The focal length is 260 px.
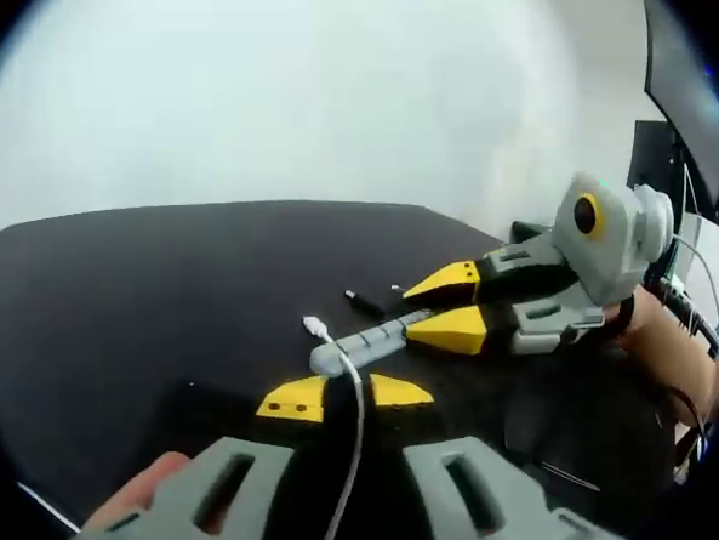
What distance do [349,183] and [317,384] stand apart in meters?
0.496

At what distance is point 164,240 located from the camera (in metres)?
0.228

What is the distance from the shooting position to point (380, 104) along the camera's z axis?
18.76 inches

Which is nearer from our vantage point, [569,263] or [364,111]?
[569,263]

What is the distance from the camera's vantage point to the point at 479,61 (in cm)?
54.8

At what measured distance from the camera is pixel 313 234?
32.5 cm

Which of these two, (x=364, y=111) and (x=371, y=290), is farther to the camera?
(x=364, y=111)

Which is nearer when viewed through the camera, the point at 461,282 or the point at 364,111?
the point at 461,282

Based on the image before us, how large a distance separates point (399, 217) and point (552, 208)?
1662 millimetres

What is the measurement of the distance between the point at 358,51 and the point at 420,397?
579 mm

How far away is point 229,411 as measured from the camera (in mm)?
95

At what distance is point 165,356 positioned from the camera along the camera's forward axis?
0.107 meters

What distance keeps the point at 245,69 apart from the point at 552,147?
1.620 meters

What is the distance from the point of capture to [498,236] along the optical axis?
3.553ft

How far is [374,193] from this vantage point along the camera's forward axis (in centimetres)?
58.4

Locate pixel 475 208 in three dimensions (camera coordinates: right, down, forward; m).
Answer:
(0.432, -0.226, 0.862)

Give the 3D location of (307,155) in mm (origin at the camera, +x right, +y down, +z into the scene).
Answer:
(-100, -219, 453)
